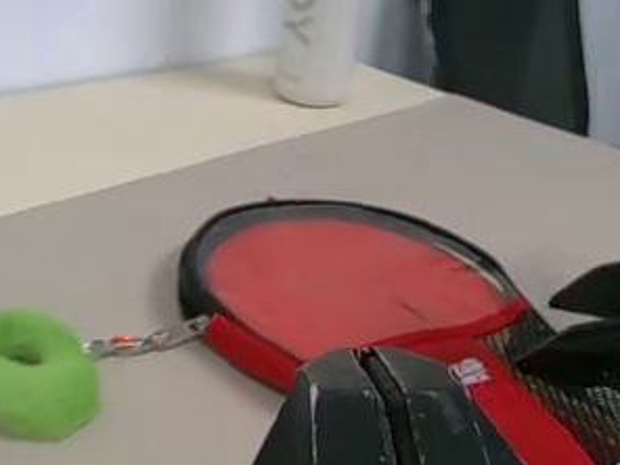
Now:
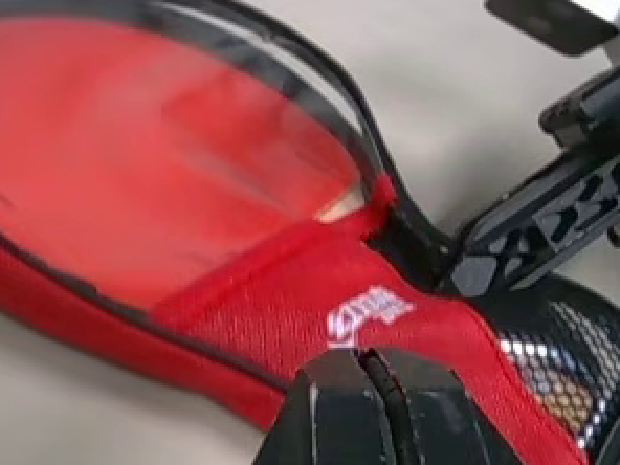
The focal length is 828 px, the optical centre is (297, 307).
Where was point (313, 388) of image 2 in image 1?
on the gripper
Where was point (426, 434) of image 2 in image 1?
on the gripper
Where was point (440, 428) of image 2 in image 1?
on the gripper
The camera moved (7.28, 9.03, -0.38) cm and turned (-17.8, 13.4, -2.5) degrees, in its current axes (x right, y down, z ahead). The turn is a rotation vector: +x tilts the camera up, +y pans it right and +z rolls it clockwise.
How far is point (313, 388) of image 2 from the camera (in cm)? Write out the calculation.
Same point in image 1: it moves with the camera, so can't triangulate
Depth by eye ≈ 7.9 cm
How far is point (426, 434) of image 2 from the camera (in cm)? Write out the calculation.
Same point in image 1: it moves with the camera, so can't triangulate
Depth by eye ≈ 7.3 cm
